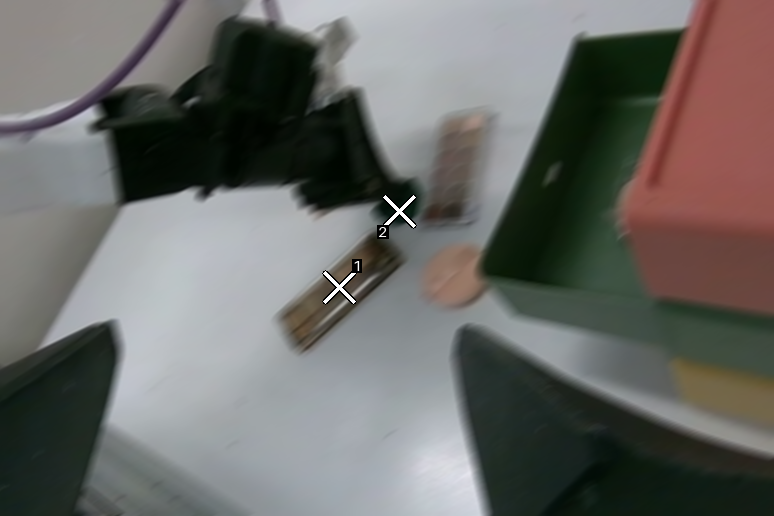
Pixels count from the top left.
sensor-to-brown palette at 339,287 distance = 571 mm.
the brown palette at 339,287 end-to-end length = 131 mm.
